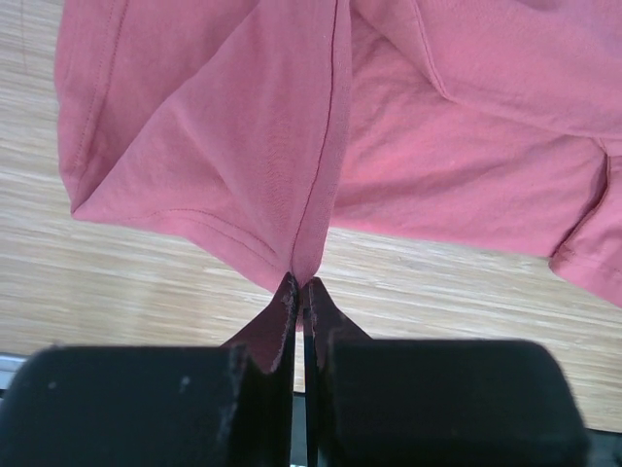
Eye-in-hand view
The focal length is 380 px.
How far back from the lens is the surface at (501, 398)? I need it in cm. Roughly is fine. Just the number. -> 3
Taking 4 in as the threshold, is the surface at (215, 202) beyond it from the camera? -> yes
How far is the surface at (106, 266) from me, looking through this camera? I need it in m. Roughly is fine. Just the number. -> 0.28
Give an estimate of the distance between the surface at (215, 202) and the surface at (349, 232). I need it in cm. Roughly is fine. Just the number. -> 10
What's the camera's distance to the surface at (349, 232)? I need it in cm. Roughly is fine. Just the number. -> 27
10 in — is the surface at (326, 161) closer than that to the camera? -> yes
